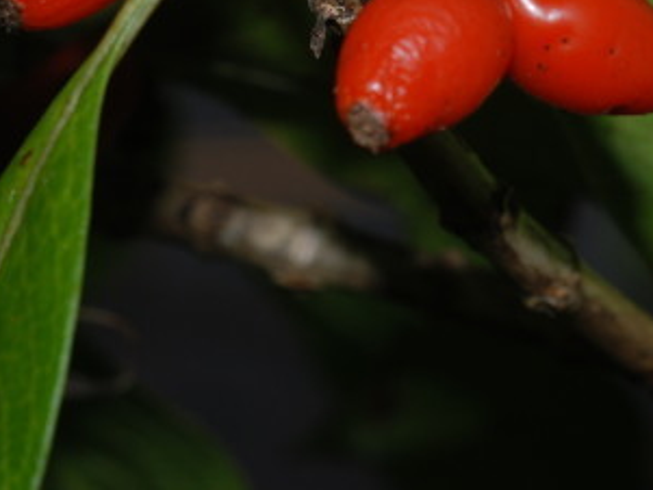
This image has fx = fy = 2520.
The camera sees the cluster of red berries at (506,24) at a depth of 144 mm.
